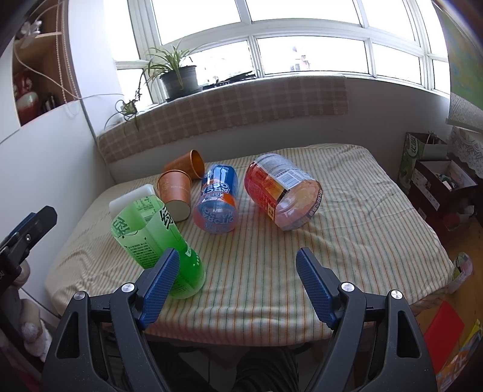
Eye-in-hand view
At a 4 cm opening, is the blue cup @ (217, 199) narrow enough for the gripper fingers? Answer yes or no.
No.
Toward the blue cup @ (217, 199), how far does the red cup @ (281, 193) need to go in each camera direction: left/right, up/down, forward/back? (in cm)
Left: 7.7 cm, down: 0.7 cm, forward: 3.3 cm.
